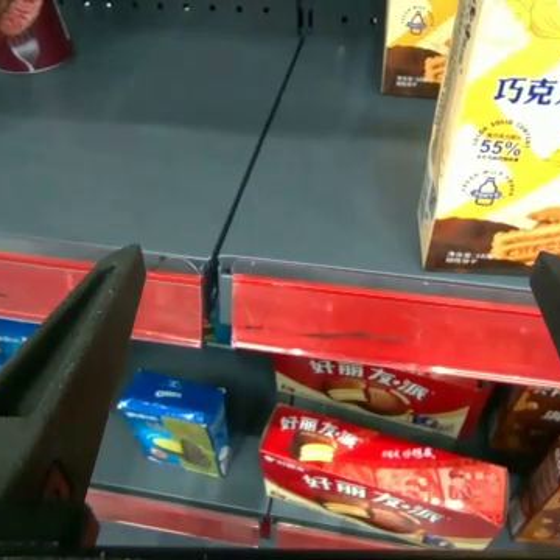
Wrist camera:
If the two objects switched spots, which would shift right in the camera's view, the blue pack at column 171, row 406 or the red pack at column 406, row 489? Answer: the blue pack
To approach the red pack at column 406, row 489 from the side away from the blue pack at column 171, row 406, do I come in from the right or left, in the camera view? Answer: right
